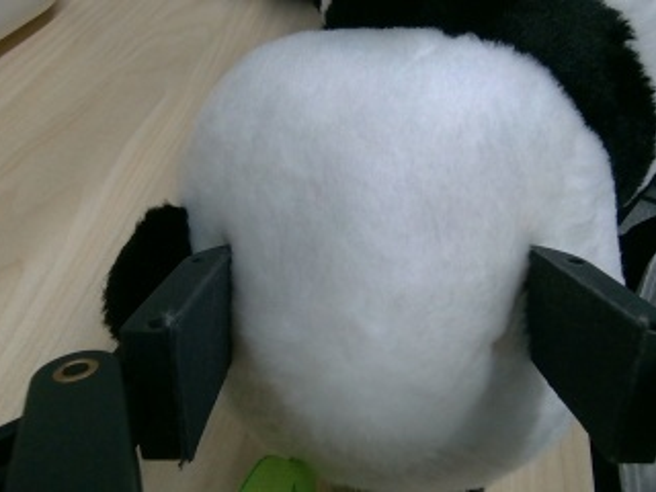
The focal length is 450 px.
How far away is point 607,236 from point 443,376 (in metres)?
0.052

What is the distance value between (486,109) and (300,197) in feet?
0.129

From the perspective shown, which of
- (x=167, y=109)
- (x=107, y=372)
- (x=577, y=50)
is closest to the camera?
(x=107, y=372)

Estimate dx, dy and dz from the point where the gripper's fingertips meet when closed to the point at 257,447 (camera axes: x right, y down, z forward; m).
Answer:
(-0.037, 0.062, 0.039)

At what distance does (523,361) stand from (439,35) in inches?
3.12

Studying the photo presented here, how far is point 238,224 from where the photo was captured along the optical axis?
0.091 m

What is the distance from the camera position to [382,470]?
0.091 meters

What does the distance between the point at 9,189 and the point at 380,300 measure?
0.183 meters

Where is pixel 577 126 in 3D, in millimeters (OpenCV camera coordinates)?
(54, -26, 94)

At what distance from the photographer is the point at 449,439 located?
0.089 metres

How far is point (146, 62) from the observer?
0.248m

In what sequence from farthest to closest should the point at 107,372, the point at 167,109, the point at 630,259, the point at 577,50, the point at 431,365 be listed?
the point at 630,259 → the point at 167,109 → the point at 577,50 → the point at 431,365 → the point at 107,372

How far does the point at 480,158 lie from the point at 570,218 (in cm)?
2.7

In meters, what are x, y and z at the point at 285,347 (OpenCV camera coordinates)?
(-0.008, 0.020, 0.088)

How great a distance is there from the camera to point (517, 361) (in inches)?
3.53

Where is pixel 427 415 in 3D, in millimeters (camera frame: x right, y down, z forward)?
(20, 33, 87)

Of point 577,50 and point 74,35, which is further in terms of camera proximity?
point 74,35

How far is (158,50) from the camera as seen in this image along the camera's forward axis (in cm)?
25.5

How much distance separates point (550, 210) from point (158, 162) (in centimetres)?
17.7

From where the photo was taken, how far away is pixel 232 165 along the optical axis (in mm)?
90

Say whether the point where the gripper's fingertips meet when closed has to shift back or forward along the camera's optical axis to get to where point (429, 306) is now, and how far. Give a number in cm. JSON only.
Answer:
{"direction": "back", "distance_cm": 3.2}

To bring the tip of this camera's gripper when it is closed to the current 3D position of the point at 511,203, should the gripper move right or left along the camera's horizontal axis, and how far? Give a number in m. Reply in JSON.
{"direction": "right", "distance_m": 0.023}

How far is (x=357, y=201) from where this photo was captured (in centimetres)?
8.8

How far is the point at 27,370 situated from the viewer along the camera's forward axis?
15.3 cm

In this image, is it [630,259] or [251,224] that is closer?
[251,224]

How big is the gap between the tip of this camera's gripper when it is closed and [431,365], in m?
0.034
